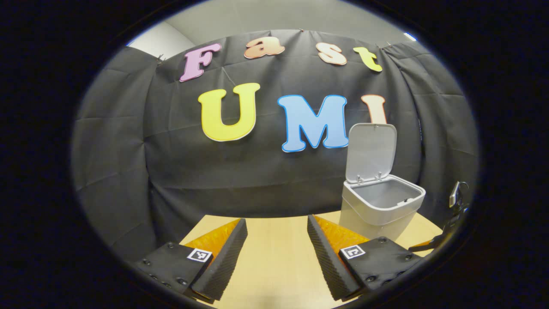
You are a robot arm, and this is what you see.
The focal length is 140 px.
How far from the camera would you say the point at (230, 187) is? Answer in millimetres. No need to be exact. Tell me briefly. 739 mm from the camera.
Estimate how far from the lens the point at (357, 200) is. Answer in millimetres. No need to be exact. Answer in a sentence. Its depth is about 293 mm.
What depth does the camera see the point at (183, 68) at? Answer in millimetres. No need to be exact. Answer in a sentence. I'd say 636 mm.
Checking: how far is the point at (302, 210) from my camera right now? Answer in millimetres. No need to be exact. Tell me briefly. Maybe 766 mm.
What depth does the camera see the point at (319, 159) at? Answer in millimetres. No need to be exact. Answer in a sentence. I'd estimate 735 mm.
